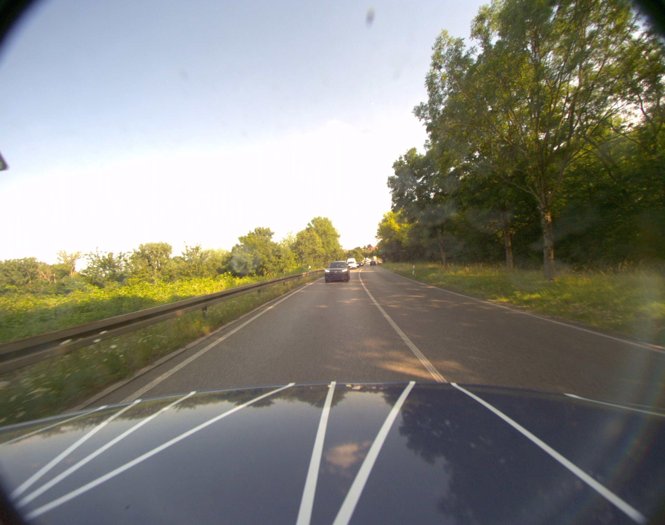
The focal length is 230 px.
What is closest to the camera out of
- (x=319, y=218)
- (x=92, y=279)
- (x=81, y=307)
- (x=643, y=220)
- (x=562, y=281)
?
(x=81, y=307)

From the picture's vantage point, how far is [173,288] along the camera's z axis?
12874mm

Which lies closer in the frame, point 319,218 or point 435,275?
point 435,275

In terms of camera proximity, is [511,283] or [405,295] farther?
[511,283]

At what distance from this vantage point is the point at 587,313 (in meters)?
5.94

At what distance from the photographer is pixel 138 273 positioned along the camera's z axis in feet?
78.3

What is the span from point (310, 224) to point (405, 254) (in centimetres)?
2828

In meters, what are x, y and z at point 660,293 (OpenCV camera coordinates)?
(11.13, 0.98, 7.95)

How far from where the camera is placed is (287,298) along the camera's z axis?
433 inches

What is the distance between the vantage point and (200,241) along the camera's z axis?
116 feet

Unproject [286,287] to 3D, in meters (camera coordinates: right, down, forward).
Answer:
(-2.66, 1.27, 13.06)

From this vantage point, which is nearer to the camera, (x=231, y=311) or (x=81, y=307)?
(x=231, y=311)

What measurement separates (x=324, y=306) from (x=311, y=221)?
190ft

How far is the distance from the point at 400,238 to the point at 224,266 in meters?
39.8

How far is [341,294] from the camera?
38.8 feet

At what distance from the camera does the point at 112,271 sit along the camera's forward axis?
71.2ft

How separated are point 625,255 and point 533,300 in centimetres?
1527

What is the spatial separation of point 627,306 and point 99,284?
33477 mm

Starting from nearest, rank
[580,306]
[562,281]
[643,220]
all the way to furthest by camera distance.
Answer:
[580,306] < [562,281] < [643,220]

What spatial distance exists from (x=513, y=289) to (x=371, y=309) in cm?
634

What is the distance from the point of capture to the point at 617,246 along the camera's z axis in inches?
647

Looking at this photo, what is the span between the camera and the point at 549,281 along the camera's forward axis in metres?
12.3

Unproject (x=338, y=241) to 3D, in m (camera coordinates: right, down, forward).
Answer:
(1.33, -6.81, 68.59)
